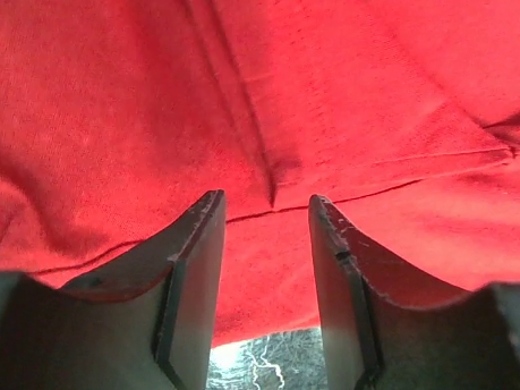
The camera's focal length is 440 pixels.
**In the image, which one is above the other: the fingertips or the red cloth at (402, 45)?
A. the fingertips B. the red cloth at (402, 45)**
B. the red cloth at (402, 45)

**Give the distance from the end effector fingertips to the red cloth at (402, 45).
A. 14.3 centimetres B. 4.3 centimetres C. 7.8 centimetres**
C. 7.8 centimetres

